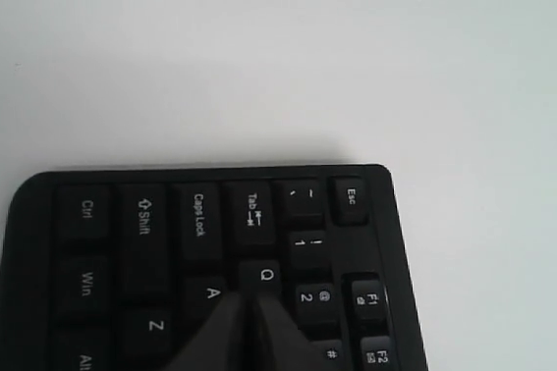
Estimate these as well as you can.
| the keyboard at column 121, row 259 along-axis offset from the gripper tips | 4.4 cm |
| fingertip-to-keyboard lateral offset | Left 4.1 cm |
